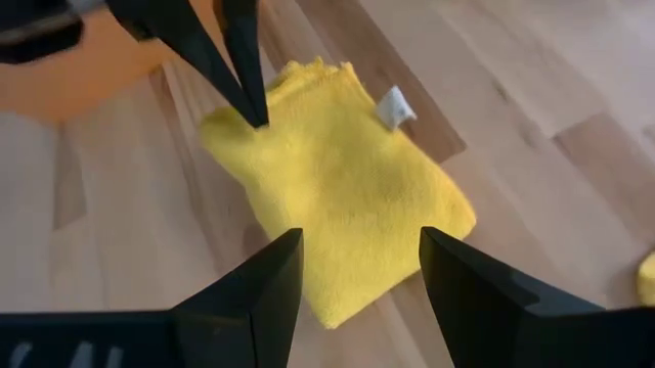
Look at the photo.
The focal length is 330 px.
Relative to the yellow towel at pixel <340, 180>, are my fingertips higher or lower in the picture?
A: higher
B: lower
B
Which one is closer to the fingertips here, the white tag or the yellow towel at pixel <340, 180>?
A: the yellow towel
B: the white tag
A
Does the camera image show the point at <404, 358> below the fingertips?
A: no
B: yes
B
